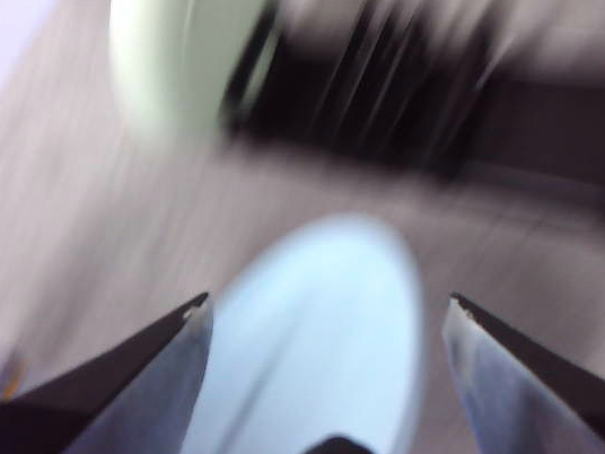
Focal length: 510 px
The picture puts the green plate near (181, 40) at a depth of 36.3cm.
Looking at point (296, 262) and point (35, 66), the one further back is point (35, 66).
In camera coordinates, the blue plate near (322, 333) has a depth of 38.4cm.
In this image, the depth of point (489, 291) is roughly 34.0cm.
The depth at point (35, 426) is 6.6cm.
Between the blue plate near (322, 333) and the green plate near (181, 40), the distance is 23.6cm.
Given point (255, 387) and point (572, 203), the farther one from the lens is point (255, 387).
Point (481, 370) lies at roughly 10.8cm from the camera.
